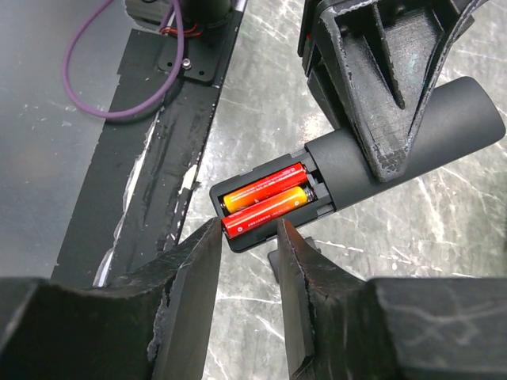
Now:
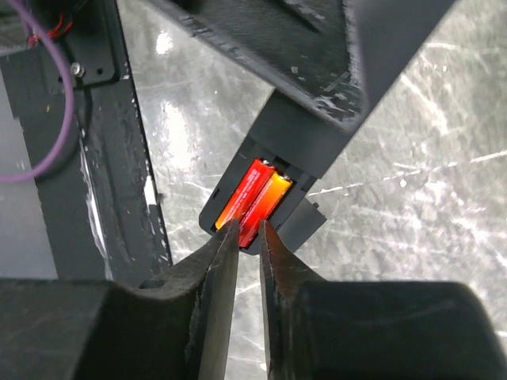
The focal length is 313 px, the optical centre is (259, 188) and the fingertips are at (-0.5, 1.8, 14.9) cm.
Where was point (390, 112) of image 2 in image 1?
[403, 206]
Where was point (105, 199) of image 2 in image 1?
[151, 166]
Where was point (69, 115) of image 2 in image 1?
[161, 91]
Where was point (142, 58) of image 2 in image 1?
[235, 80]
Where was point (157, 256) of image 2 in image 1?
[167, 232]
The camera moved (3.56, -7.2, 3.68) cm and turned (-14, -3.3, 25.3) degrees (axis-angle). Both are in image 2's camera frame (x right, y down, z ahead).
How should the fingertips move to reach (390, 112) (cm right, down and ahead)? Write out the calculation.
Same point in image 1: (403, 206)
Lens distortion: small
Without the rotation = (403, 206) rotated by (14, 3.3, -25.3) degrees = (408, 58)
Parallax in y = 58 − 112 = -54 px
Pixels from centre = 58 − 188 = -130 px
Depth = (focal length × move down − pixels from centre × move ahead) ÷ parallax = (313 × (-7.2) − (-130) × 3.68) ÷ (-54) = (-2253.6 − (-478.4)) ÷ (-54) = -1775.2 ÷ (-54) = 32.9 cm
Right of the camera = (x − centre x) × depth ÷ focal length = (390 − 259) × 32.9 ÷ 313 = 13.8 cm
Down from the camera = (y − centre y) × depth ÷ focal length = (112 − 188) × 32.9 ÷ 313 = -8.0 cm
Offset = (right, down, depth) − fingertips = (13.8, -8.0, 32.9) − (-0.5, 1.8, 14.9) = (14.3, -9.8, 18.0) cm
Would closing now pinch that exact spot? no
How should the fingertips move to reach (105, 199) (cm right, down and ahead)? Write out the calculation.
Same point in image 1: (151, 166)
Lens distortion: small
Without the rotation = (151, 166) rotated by (14, 3.3, -25.3) degrees = (152, 136)
Parallax in y = 136 − 199 = -63 px
Pixels from centre = 136 − 188 = -52 px
Depth = (focal length × move down − pixels from centre × move ahead) ÷ parallax = (313 × (-7.2) − (-52) × 3.68) ÷ (-63) = (-2253.6 − (-191.36)) ÷ (-63) = -2062.24 ÷ (-63) = 32.7 cm
Right of the camera = (x − centre x) × depth ÷ focal length = (105 − 259) × 32.7 ÷ 313 = -16.1 cm
Down from the camera = (y − centre y) × depth ÷ focal length = (199 − 188) × 32.7 ÷ 313 = 1.1 cm
Offset = (right, down, depth) − fingertips = (-16.1, 1.1, 32.7) − (-0.5, 1.8, 14.9) = (-15.6, -0.7, 17.8) cm
Would closing now pinch that exact spot? no
